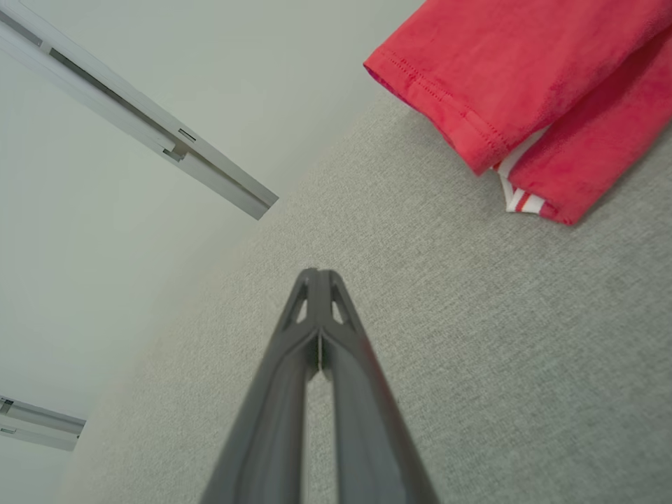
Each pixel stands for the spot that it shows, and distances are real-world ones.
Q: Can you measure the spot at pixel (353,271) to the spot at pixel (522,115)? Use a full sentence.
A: distance from the spot at pixel (353,271) to the spot at pixel (522,115) is roughly 13.4 centimetres
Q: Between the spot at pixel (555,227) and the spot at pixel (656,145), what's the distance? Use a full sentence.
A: The spot at pixel (656,145) lies at a distance from the spot at pixel (555,227) of about 5.2 centimetres.
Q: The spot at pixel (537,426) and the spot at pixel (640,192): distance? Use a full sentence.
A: Between the spot at pixel (537,426) and the spot at pixel (640,192), the distance is 10.4 centimetres.
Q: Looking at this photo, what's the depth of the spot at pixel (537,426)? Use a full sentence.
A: The spot at pixel (537,426) lies at roughly 13.6 centimetres from the camera.
